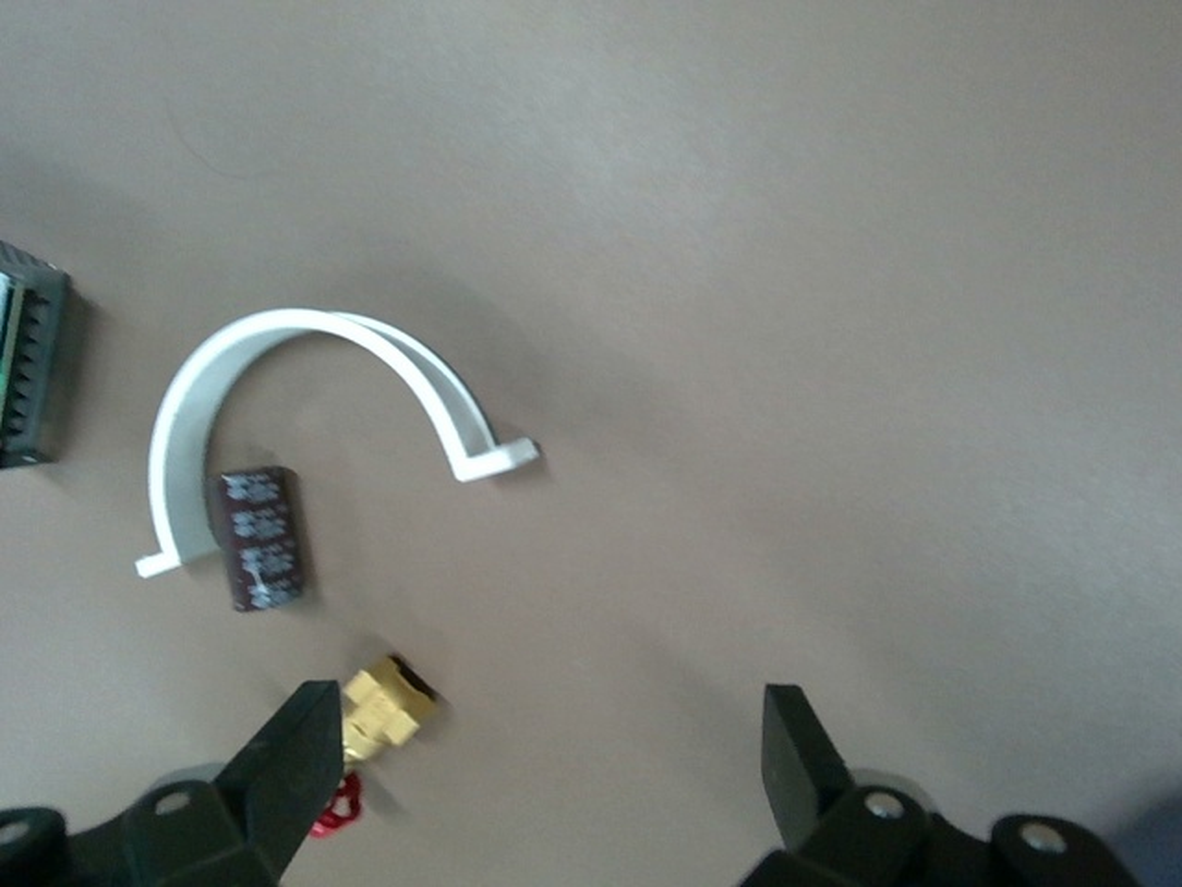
**Question:** Please, the length of the dark maroon capacitor at column 259, row 536 (cm)?
**Answer:** 6.2

**Question:** what is distance of the brass valve at column 385, row 708 to the camera
Answer in cm.
**Answer:** 30.7

**Question:** What's the camera's distance to the white arc-shaped clip at column 181, row 444 (cm)?
**Answer:** 32.6

